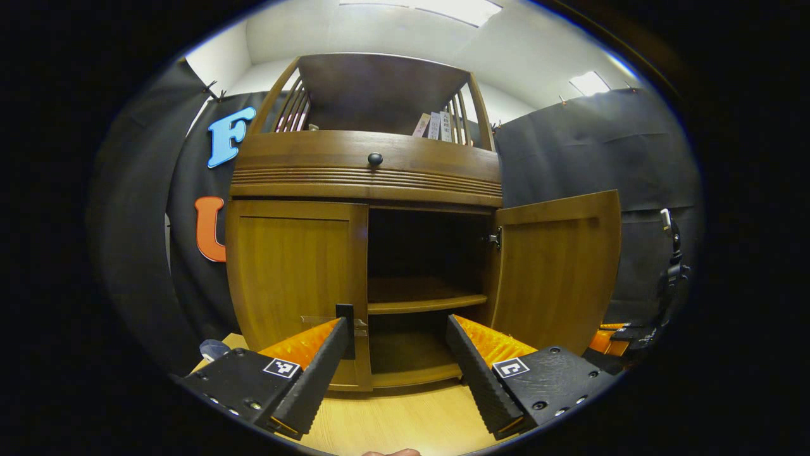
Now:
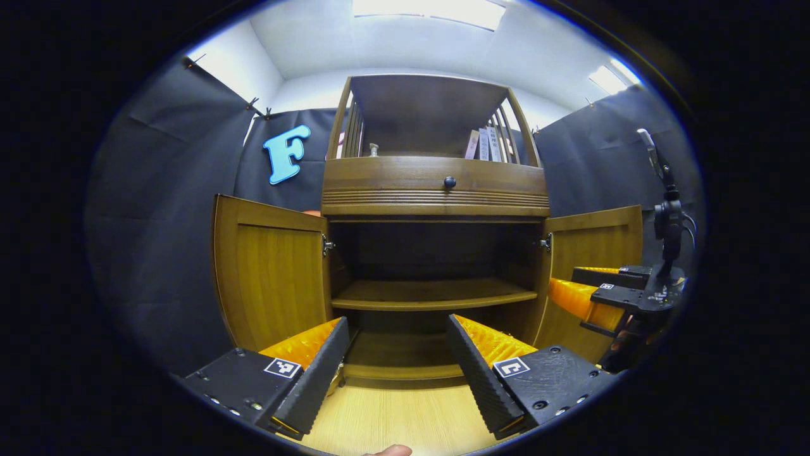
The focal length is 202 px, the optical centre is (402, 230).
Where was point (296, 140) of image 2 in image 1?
[240, 122]
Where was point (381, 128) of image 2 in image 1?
[327, 110]
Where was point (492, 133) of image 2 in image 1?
[445, 118]
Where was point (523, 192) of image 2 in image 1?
[470, 177]
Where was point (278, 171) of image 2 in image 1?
[217, 154]
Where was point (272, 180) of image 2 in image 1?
[210, 163]
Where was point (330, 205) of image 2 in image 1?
[237, 185]
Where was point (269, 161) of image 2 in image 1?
[210, 144]
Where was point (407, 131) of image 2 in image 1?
[353, 113]
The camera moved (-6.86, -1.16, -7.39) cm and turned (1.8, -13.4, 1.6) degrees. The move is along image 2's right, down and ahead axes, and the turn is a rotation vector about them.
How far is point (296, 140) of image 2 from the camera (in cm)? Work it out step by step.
Same point in image 1: (240, 122)
Lens distortion: too large to triangulate
Depth ≈ 77.3 cm
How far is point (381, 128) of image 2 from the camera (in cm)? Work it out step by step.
Same point in image 1: (327, 110)
Lens distortion: too large to triangulate
Depth ≈ 76.6 cm
